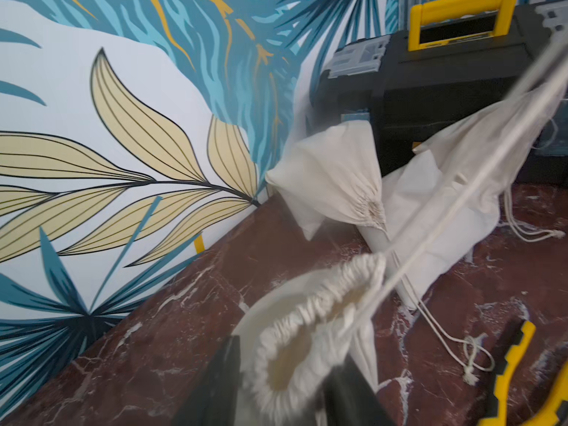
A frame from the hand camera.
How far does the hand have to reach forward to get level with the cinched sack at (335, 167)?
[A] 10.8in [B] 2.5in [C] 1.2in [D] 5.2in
[A]
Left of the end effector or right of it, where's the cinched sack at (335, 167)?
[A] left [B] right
[B]
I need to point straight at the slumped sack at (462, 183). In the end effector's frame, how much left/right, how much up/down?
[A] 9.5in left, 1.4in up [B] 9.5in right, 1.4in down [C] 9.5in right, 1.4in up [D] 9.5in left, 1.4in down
[B]
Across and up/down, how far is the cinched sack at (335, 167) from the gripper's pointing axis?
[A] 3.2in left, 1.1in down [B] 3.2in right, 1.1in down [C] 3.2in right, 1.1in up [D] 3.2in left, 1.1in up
[B]
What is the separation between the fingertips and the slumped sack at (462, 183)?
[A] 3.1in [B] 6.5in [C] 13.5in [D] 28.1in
[C]
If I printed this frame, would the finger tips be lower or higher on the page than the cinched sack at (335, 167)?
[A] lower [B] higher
[A]
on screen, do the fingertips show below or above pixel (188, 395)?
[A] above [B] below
[A]
